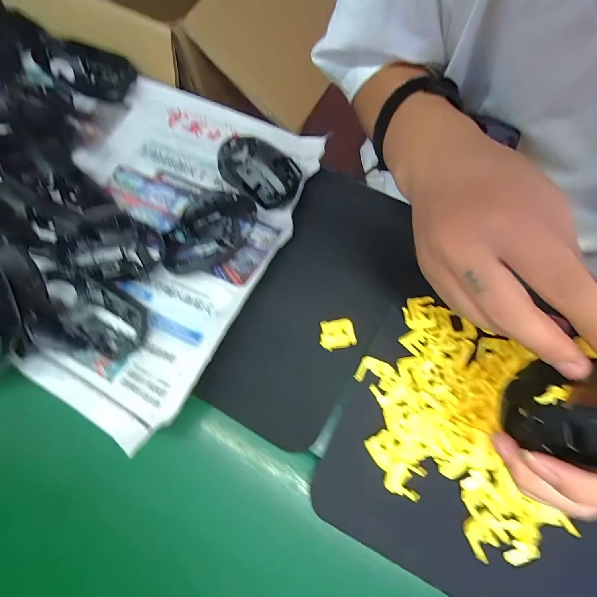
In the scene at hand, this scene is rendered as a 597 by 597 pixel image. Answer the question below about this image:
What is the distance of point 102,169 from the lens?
390mm

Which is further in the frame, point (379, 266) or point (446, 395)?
point (379, 266)

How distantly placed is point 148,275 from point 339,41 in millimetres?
285

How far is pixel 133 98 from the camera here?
0.402 m

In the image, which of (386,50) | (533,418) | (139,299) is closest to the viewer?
(533,418)

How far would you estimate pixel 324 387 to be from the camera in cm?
32.2

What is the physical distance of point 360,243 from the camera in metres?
0.360

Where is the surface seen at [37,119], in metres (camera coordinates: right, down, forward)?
(-0.307, -0.208, 0.359)

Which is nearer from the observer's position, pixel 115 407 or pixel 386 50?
pixel 386 50

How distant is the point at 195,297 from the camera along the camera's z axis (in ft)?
1.079

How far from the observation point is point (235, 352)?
0.314 m

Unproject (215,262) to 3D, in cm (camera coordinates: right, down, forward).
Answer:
(-9.3, -3.9, 33.9)

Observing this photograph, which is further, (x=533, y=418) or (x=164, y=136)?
(x=164, y=136)

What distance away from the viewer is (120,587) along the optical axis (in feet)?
1.092

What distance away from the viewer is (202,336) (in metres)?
0.306

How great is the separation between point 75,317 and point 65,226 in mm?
97

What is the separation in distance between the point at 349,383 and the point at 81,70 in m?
0.527

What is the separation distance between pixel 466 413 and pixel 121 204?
0.435 meters

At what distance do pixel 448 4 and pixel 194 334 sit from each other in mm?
325

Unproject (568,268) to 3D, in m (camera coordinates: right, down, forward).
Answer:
(0.123, -0.013, 0.142)

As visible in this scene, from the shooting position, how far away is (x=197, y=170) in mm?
382

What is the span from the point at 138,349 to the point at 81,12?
48.4 cm

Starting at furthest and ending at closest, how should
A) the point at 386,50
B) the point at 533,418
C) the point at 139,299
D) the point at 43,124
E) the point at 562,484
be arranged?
the point at 43,124 → the point at 139,299 → the point at 386,50 → the point at 533,418 → the point at 562,484
